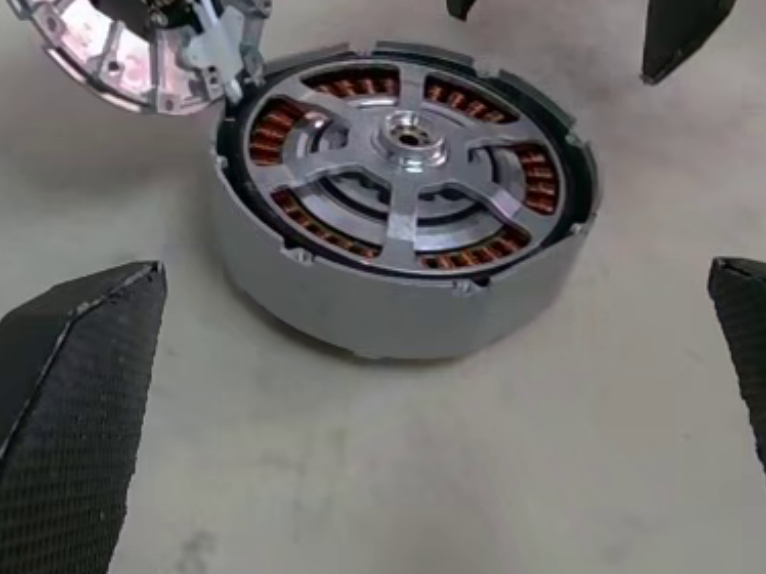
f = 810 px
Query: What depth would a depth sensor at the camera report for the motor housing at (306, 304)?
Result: 166 millimeters
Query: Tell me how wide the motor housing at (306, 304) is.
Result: 87 millimeters
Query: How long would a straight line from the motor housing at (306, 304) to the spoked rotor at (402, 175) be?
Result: 39 millimeters
